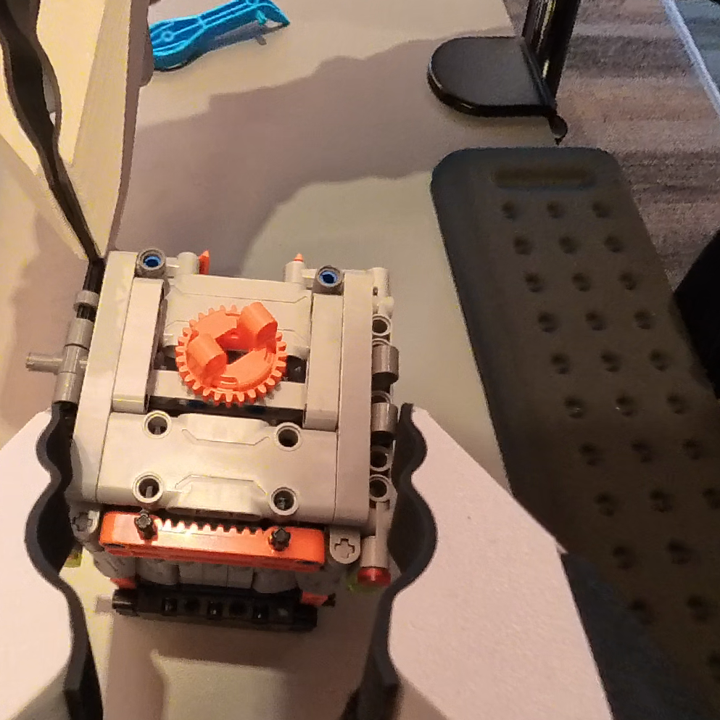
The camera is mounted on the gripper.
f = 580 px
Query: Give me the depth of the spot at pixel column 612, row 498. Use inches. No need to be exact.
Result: Approximately 10 in
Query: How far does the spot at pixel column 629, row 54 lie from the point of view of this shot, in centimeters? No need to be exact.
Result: Approximately 230 cm
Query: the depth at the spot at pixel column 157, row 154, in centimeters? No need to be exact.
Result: Approximately 32 cm
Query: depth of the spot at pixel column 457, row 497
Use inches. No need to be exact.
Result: Approximately 4 in
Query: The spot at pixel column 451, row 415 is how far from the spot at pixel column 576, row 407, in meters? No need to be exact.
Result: Approximately 0.05 m
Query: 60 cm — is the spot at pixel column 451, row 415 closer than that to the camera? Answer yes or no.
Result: Yes
